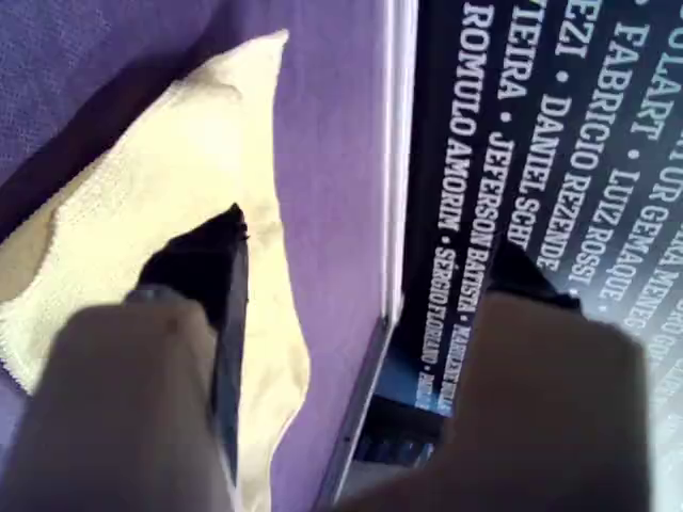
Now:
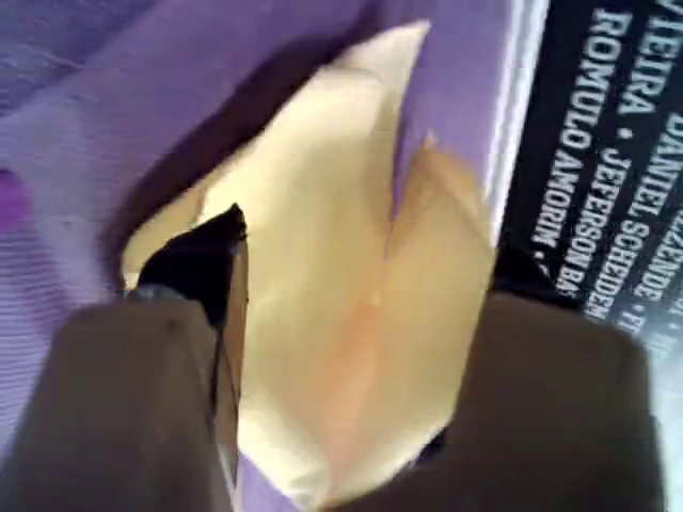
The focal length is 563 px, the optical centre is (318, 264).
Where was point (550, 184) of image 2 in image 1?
[446, 171]
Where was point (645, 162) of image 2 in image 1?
[528, 142]
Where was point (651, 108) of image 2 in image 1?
[524, 91]
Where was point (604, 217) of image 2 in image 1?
[498, 196]
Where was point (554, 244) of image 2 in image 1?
[458, 228]
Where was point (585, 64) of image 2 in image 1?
[461, 55]
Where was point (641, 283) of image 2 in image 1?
[540, 254]
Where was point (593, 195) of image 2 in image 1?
[486, 178]
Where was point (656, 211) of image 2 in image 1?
[543, 186]
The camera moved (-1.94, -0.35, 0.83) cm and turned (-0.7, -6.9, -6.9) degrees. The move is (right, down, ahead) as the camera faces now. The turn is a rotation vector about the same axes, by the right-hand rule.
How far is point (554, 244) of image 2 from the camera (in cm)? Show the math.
In image 1: (458, 228)
Lens distortion: small
With the camera's turn undone = (458, 228) rotated by (0.7, 6.9, 6.9) degrees = (536, 242)
Parallax in x = 536 - 554 = -18 px
Pixels from centre = 536 - 318 = 218 px
Depth = (focal length · move right - pixels from centre · move ahead) / parallax = (563 · (-1.94) - 218 · 0.83) / (-18) = (-1092.22 - 180.94) / (-18) = -1273.16 / (-18) = 70.7 cm
